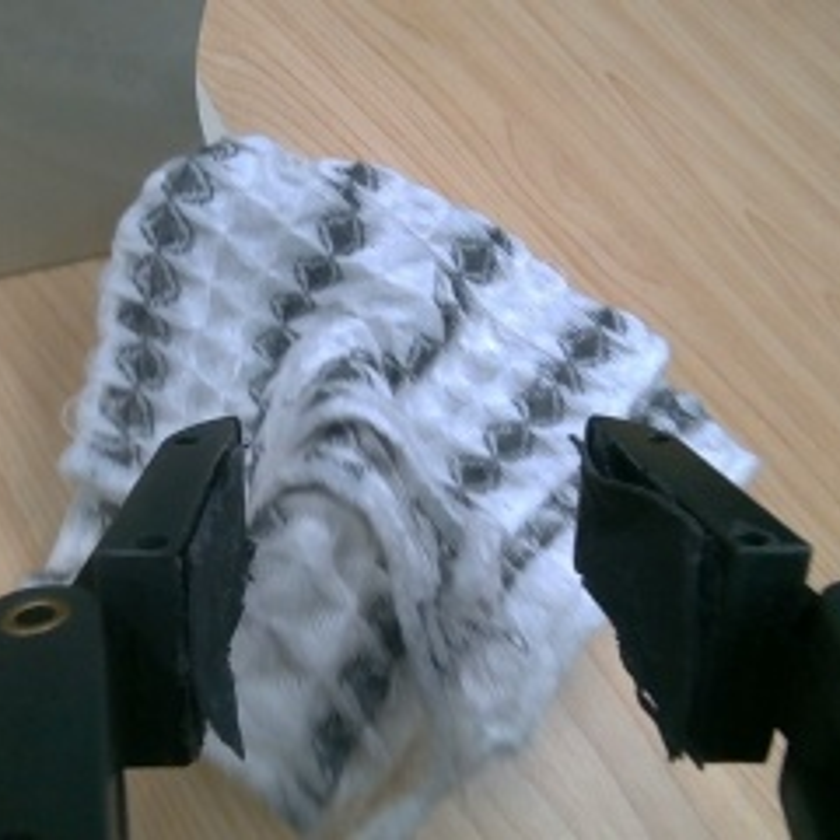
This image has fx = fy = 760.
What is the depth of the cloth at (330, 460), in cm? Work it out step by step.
Physical size ≈ 11.9 cm
Endpoints: (106, 274), (569, 659)
Size in the image = sqrt((569 - 106)^2 + (659 - 274)^2) = 602 px
Distance from the camera = focal length * physical size / size in the image = 760 * 11.9 / 602 = 15.0 cm
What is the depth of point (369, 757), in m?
0.125
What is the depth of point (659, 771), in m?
0.165
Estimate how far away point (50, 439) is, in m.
0.166
